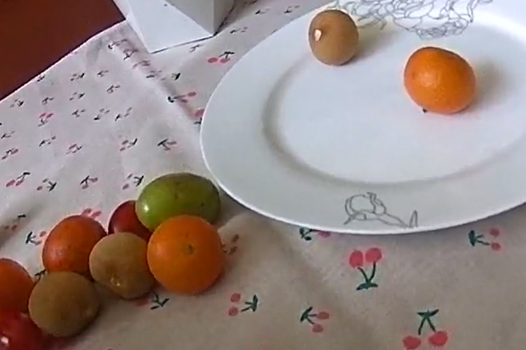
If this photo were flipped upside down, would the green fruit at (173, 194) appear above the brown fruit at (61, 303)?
no
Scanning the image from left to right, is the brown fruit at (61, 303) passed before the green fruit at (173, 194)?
yes
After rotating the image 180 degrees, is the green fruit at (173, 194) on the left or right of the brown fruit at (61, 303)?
left
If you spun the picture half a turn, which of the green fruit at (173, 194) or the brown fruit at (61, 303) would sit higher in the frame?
the brown fruit
